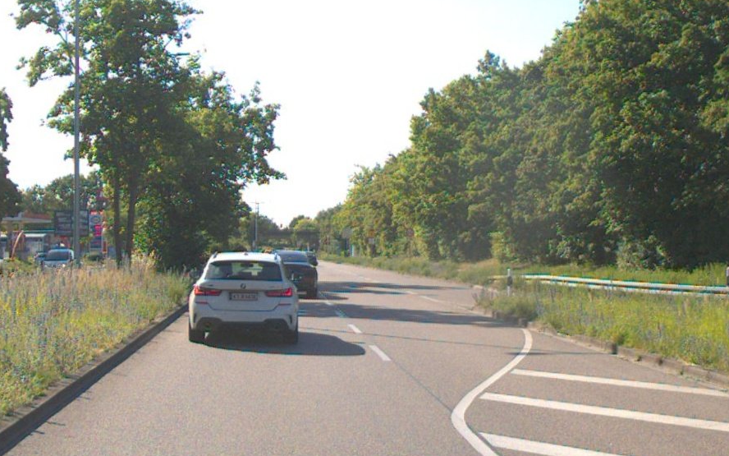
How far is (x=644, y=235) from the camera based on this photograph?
55.4 metres

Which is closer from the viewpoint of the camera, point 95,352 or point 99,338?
point 95,352

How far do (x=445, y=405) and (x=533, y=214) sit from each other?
54.8 metres

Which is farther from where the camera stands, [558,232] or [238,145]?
[558,232]

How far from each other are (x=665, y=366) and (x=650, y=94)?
31.8 metres

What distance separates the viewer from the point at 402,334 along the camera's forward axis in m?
24.4

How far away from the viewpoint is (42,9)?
1729 inches

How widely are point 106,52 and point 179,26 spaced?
3.07m

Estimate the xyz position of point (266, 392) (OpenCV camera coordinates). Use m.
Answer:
(-1.06, 1.69, 14.26)

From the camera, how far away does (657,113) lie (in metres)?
49.5

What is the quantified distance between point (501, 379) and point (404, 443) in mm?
5640

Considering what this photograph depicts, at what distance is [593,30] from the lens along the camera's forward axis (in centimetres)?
5507

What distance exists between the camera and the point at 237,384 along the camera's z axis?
15.1 metres

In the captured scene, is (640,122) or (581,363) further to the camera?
(640,122)

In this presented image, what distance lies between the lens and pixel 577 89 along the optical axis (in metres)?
54.0

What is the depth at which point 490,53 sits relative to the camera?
7881 cm

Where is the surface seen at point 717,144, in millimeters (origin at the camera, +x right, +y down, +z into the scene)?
(12676, -2866, 48131)

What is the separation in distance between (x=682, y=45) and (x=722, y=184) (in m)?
5.68

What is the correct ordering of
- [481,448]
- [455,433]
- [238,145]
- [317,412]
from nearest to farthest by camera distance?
[481,448] < [455,433] < [317,412] < [238,145]

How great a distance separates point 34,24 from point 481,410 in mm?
32980

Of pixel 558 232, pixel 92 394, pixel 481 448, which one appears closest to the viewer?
pixel 481 448

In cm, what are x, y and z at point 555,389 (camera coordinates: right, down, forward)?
(216, 175, 1514)

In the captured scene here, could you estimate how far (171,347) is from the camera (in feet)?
66.0
